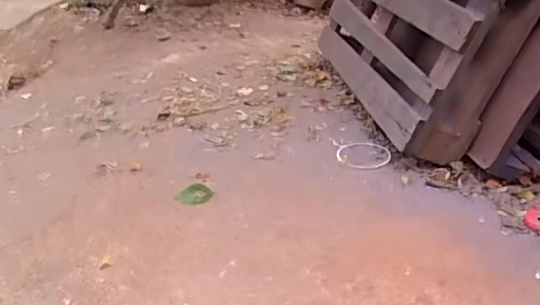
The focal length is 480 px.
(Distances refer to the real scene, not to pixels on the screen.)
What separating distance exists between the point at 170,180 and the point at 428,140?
2.291 feet

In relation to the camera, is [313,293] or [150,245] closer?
[313,293]

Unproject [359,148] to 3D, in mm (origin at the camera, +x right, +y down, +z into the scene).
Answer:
(278, -14, 1499)

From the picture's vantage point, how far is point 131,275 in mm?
983

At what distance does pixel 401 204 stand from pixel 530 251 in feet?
0.963

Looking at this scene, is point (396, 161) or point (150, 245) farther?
point (396, 161)

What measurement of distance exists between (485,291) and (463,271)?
5.9 centimetres

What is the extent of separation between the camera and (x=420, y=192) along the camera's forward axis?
4.062ft

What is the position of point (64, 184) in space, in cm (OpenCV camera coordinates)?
(-58.8, 9.0, 138.1)

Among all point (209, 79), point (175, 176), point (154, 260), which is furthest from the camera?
point (209, 79)

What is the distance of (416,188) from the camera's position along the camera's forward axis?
1.256 metres

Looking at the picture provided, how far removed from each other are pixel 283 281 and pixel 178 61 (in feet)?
6.223

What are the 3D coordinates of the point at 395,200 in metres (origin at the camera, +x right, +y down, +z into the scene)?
(0.313, 0.120, 1.208)

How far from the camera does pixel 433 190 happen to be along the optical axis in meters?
1.247

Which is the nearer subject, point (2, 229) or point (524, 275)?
point (524, 275)

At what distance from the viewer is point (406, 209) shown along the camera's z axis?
45.96 inches

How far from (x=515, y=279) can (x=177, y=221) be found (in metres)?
0.730

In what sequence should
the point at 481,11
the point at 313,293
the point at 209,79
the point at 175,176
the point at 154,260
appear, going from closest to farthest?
the point at 313,293 < the point at 154,260 < the point at 481,11 < the point at 175,176 < the point at 209,79

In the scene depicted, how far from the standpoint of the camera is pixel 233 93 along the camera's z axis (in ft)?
6.647

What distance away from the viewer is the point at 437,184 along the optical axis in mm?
1265

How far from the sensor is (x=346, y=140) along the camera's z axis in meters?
1.548

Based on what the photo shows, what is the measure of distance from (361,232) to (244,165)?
0.450 meters

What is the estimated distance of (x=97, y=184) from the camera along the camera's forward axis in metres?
1.355
